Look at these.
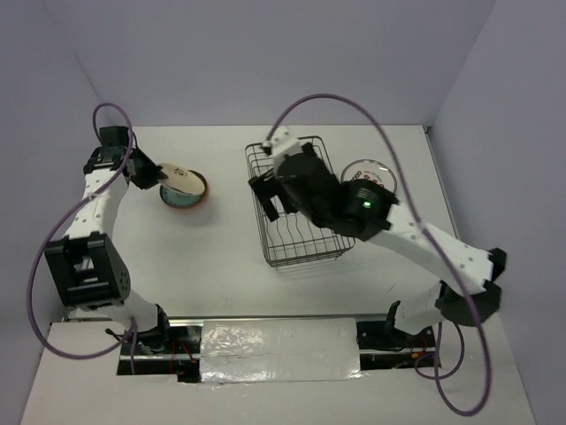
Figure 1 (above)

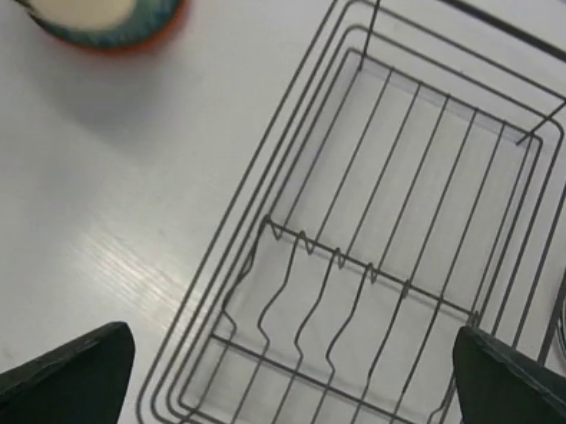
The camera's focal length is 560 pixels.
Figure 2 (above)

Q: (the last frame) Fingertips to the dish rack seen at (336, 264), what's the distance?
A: 0.36 m.
